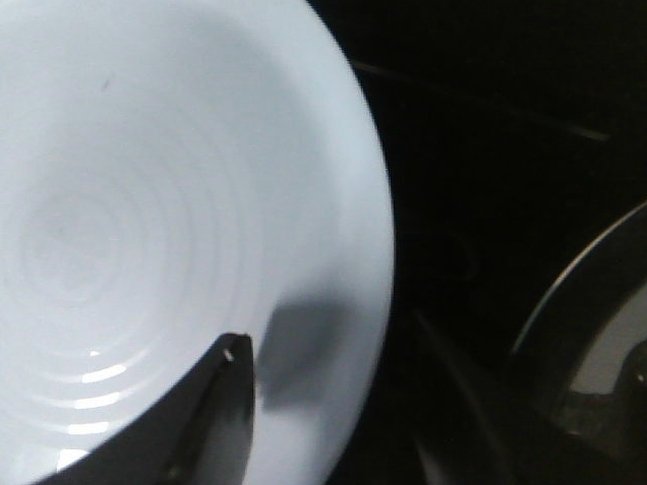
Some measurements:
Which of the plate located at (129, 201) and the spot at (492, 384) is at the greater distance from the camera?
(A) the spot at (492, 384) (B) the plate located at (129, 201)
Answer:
B
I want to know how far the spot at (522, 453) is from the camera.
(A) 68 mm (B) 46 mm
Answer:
A
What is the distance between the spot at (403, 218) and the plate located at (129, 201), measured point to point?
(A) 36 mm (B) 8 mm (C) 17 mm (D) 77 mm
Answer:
D
